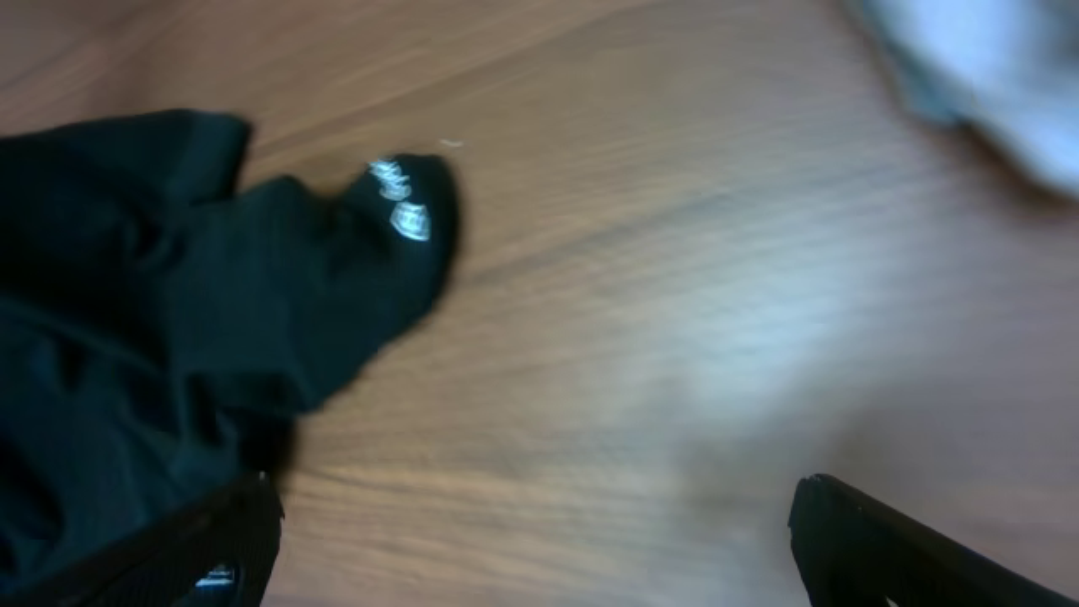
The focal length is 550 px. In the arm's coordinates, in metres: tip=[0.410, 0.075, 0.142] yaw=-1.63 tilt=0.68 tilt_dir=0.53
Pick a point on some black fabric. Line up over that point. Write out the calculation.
Black fabric: at (204, 302)
Going straight down, the gripper lands at: (682, 423)
Offset right in the image ≈ -0.281 m
Offset up in the image ≈ 0.060 m
Image right, in the arm's axes = (cos(yaw), sin(yaw)) = (cos(-1.63), sin(-1.63)) = (-0.059, -0.998)
Image up, in the arm's axes = (-sin(yaw), cos(yaw)) = (0.998, -0.059)
Move = offset right × image right + offset up × image up = -0.281 × (-0.059, -0.998) + 0.060 × (0.998, -0.059) = (0.076, 0.277) m
Goal = tip + move = (0.410, 0.075) + (0.076, 0.277) = (0.486, 0.352) m
Length of the move = √(0.076² + 0.277²) = 0.287 m
Already lined up (within 0.02 m)? 0.287 ≥ 0.02, so no
